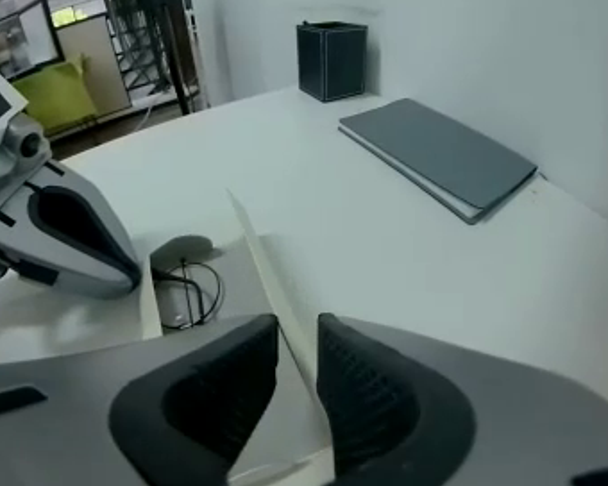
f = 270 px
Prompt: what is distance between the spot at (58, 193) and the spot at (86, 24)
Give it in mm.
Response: 2629

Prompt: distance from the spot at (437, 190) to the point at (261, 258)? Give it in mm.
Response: 186

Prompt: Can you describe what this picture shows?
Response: A robot gripper is over a white table with an open box holding some items, a grey notebook and a dark cup-like holder, with another robot arm at the left.

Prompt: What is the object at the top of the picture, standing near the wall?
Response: A dark, square pen holder

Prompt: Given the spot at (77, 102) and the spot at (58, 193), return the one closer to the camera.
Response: spot at (58, 193)

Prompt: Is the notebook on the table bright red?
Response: No, it's grey.

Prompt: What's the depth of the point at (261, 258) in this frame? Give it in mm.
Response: 228

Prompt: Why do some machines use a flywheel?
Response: A flywheel stores rotational energy and helps keep the machine's speed steady.

